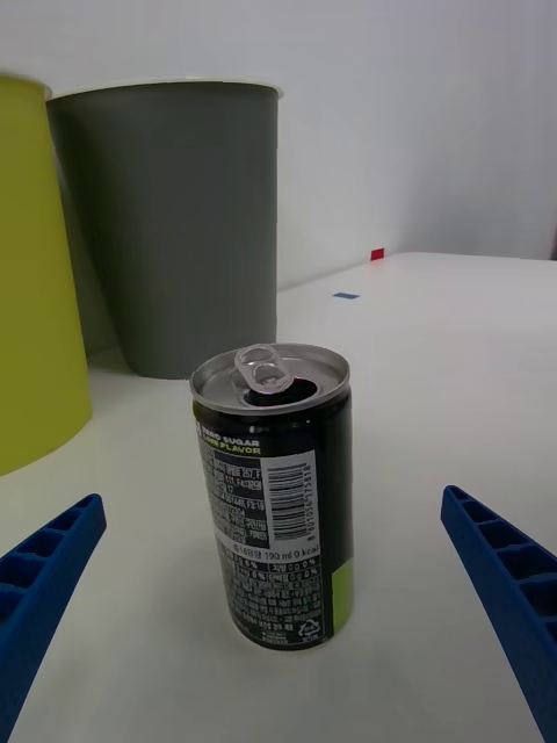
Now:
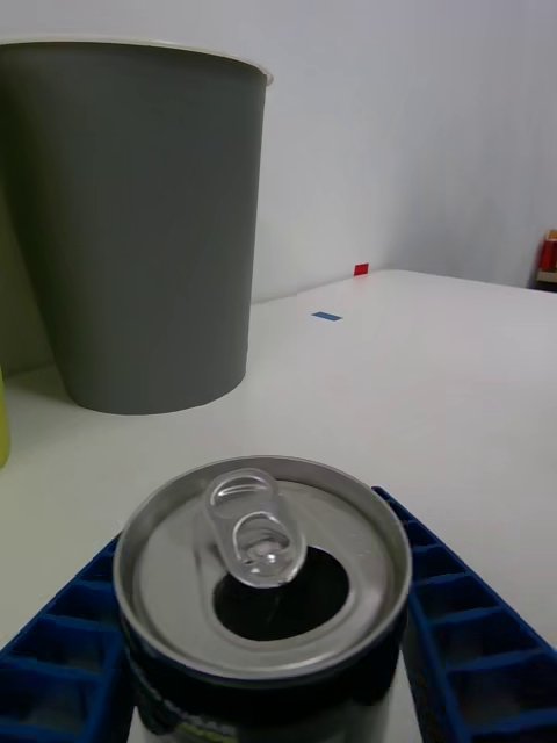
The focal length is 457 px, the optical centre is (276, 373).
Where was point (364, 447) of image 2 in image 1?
[376, 390]
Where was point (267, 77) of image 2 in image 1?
[278, 92]
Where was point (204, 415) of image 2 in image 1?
hidden
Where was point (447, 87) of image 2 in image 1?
[450, 75]
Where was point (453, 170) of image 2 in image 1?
[462, 153]
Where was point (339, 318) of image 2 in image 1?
[356, 296]
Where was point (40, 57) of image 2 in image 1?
[106, 99]
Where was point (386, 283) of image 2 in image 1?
[401, 264]
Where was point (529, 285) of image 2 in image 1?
[549, 256]
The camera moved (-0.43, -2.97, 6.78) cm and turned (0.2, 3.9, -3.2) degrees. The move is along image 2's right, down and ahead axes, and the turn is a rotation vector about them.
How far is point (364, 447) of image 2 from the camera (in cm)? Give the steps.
In image 1: (376, 390)
Lens distortion: small
Corrected for the turn = (376, 390) rotated by (-0.2, -3.9, 3.2) degrees = (343, 396)
Parallax in y = 396 - 447 = -51 px
Pixels from centre = 396 - 373 = 23 px
Depth = (focal length * move down - pixels from centre * move ahead) / parallax = (457 * (-2.97) - 23 * 6.78) / (-51) = (-1357.29 - 155.94) / (-51) = -1513.23 / (-51) = 29.7 cm
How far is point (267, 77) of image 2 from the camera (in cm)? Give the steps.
In image 1: (278, 92)
Lens distortion: small
Corrected for the turn = (278, 92) rotated by (-0.2, -3.9, 3.2) degrees = (263, 94)
Parallax in y = 94 - 77 = 17 px
Pixels from centre = 94 - 373 = -279 px
Depth = (focal length * move down - pixels from centre * move ahead) / parallax = (457 * (-2.97) - (-279) * 6.78) / 17 = (-1357.29 - (-1891.62)) / 17 = 534.33 / 17 = 31.4 cm
